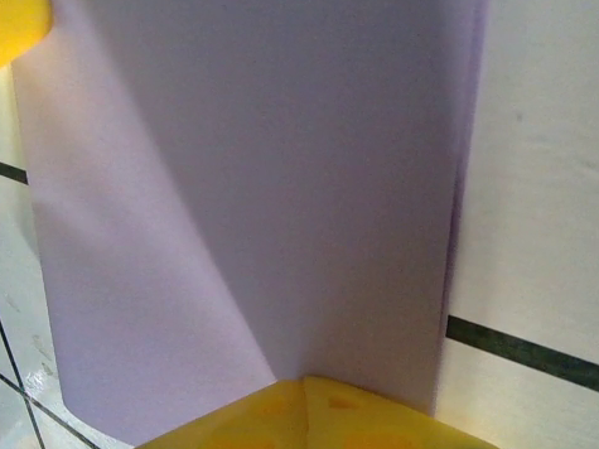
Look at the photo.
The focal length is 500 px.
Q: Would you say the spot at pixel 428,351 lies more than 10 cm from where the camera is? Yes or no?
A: No
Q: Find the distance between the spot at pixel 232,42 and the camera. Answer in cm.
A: 7.2
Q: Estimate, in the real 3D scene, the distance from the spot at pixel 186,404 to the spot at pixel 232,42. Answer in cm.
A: 8.7
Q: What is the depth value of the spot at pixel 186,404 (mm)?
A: 121
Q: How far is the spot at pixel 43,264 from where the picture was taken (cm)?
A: 13.4
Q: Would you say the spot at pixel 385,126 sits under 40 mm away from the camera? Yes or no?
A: No
